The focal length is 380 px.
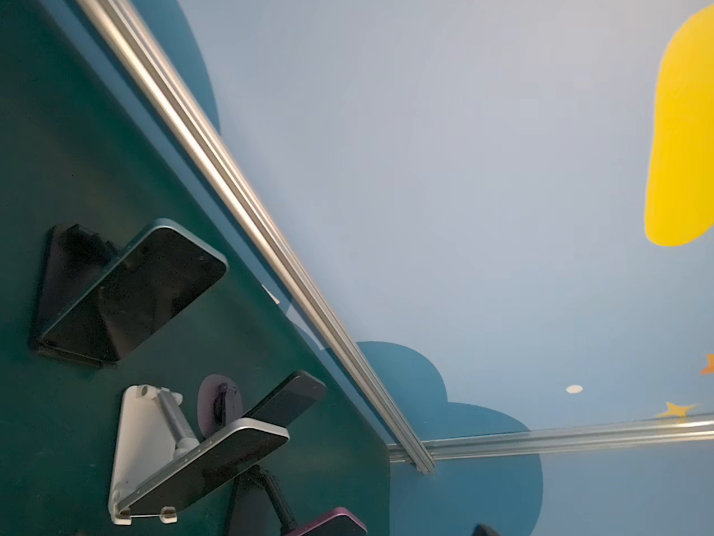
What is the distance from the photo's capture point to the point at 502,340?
2.248 ft

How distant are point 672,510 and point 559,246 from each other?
1.790 feet

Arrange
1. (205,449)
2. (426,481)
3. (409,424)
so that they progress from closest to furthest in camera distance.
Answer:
(205,449) < (409,424) < (426,481)

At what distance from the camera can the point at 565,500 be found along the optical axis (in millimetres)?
786

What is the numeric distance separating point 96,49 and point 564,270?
0.63 meters

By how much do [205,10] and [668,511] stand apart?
3.314 feet

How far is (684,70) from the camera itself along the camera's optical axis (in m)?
0.44

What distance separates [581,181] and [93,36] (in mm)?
555

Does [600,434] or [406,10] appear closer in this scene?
[406,10]

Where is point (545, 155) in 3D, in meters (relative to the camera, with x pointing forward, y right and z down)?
(0.487, 0.197, -0.109)

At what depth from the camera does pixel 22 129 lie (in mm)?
298

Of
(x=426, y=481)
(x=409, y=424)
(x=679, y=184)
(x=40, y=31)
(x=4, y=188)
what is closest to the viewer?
(x=4, y=188)

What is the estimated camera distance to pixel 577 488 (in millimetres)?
796

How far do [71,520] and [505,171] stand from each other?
0.54 metres

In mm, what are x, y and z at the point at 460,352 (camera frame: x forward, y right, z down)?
(707, 176, 146)

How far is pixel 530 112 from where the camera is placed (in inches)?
18.00

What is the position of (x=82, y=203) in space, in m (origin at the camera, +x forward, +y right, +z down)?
(0.329, -0.266, -0.059)

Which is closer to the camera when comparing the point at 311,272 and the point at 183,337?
the point at 183,337

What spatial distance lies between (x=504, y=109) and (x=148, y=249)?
38.4 centimetres

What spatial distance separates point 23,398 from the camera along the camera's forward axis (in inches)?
9.09

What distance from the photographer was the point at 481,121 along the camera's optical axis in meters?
0.46

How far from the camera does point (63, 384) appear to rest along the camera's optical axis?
0.856 ft

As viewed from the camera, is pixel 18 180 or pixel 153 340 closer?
pixel 18 180
